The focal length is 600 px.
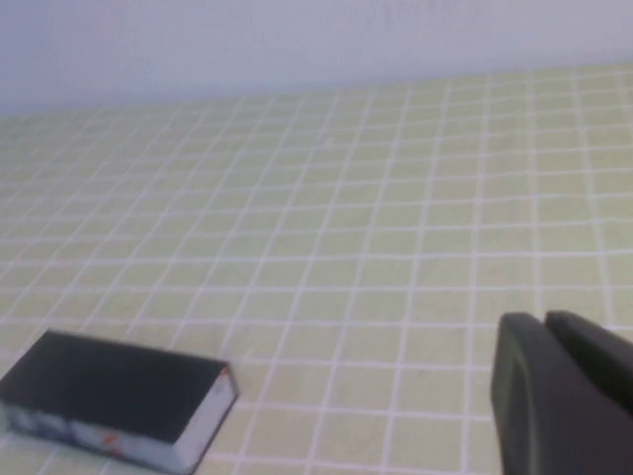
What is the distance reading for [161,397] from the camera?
15.95 inches

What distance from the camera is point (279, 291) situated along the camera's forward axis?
1.713 feet

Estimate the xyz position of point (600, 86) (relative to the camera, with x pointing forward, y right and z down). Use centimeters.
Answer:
(67.4, 31.8, -18.2)

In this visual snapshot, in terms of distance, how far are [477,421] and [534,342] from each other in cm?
30.8

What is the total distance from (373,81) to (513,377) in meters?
0.71

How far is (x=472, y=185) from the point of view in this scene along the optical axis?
586mm

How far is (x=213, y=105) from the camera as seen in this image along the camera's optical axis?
2.798ft

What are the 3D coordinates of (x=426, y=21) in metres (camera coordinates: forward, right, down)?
(0.706, 0.131, -0.268)

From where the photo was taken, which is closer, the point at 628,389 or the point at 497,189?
the point at 628,389

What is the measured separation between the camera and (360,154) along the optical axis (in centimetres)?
67.5

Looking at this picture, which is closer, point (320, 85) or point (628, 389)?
point (628, 389)

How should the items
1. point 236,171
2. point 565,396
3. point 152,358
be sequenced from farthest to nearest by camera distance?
point 236,171, point 152,358, point 565,396

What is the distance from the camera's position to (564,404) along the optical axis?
0.08 meters

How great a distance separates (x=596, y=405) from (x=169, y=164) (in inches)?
27.69

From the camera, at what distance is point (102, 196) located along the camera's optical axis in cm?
71.0

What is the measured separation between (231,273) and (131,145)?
0.34 metres

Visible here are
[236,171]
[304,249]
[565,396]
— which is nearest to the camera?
[565,396]

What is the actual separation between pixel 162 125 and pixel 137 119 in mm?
57

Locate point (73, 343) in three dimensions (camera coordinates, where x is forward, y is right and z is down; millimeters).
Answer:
(466, -186, 72)

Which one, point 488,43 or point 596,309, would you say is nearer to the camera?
point 596,309

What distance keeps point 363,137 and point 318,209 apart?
0.14 meters

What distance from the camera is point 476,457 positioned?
1.204 ft

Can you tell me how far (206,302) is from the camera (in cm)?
52.8
